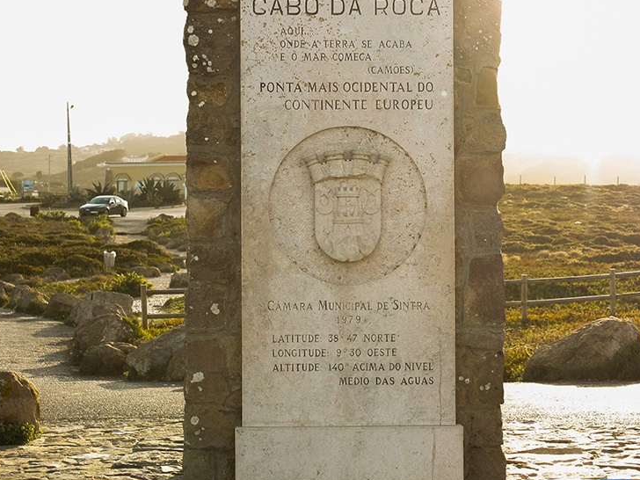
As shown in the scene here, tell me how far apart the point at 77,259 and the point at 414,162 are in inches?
866

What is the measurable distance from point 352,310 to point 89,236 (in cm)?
2765

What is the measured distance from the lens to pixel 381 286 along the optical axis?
476cm

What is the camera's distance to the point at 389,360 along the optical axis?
477 cm

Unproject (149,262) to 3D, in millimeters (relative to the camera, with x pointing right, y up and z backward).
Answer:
(-4945, -647, -26111)

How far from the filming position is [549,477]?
17.8 feet

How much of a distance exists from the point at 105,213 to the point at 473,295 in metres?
37.6

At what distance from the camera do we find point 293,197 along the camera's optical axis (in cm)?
473

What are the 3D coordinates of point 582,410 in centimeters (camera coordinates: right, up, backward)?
(215, -140, -742)

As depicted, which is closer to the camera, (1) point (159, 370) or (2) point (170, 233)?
(1) point (159, 370)

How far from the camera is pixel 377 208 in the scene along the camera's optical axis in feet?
15.5

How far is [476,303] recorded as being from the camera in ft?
15.8

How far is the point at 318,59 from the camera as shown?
474 cm

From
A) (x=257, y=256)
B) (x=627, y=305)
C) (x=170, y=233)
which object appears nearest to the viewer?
(x=257, y=256)

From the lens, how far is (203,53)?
4784 mm

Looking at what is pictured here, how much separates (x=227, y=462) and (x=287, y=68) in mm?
2114

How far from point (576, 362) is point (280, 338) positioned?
5332 millimetres

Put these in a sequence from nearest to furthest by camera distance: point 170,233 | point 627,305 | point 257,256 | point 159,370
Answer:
point 257,256
point 159,370
point 627,305
point 170,233

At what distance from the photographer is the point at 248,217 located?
4.72 meters

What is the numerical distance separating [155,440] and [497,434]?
2866 mm

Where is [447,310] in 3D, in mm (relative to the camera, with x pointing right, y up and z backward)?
(669, -373, -4766)

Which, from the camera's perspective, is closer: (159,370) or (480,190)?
(480,190)

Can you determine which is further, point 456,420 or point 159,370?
point 159,370
